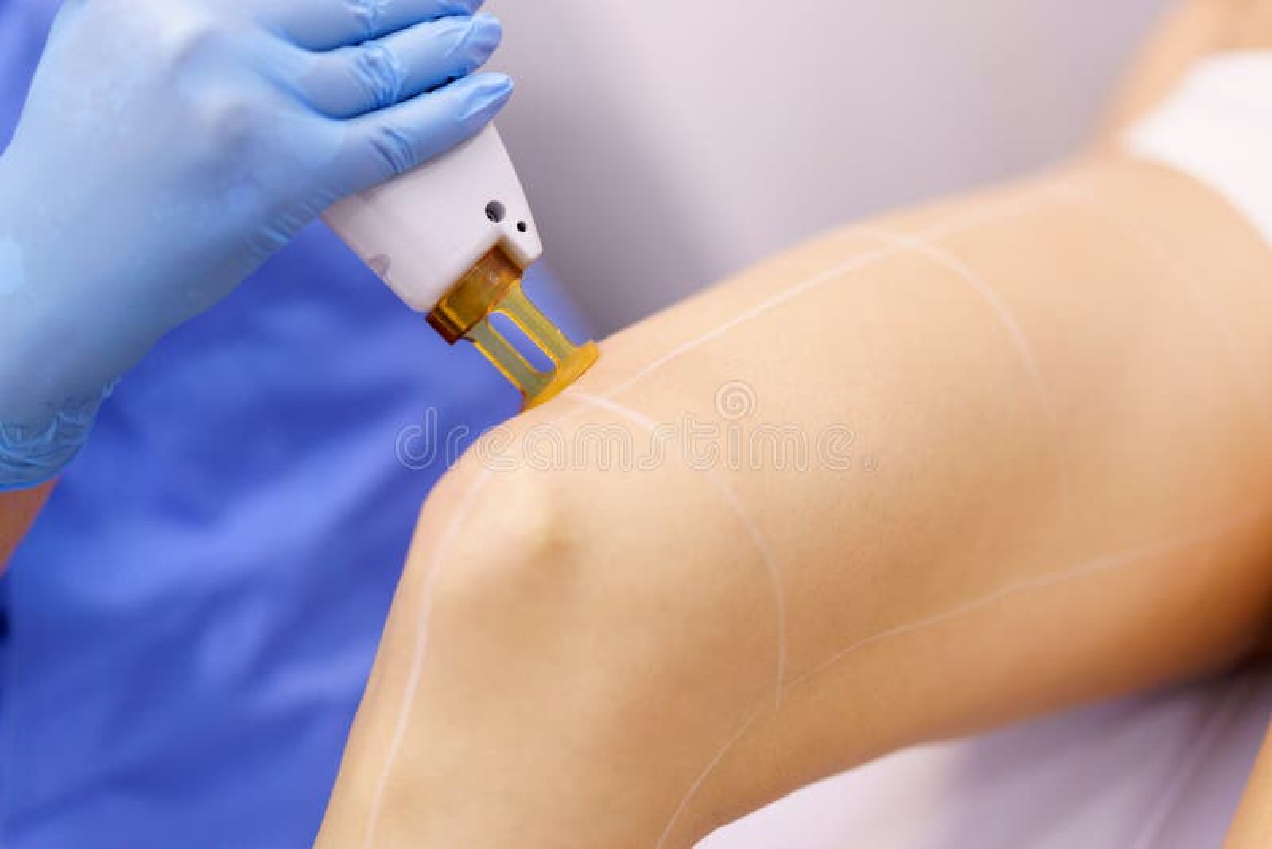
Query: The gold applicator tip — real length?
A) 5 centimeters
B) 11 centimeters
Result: A) 5 centimeters
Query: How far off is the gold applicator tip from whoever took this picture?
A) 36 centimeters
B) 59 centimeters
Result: B) 59 centimeters
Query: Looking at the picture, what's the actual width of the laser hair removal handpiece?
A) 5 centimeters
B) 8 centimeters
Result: A) 5 centimeters
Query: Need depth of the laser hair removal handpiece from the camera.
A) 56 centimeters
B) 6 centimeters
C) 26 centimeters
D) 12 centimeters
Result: A) 56 centimeters
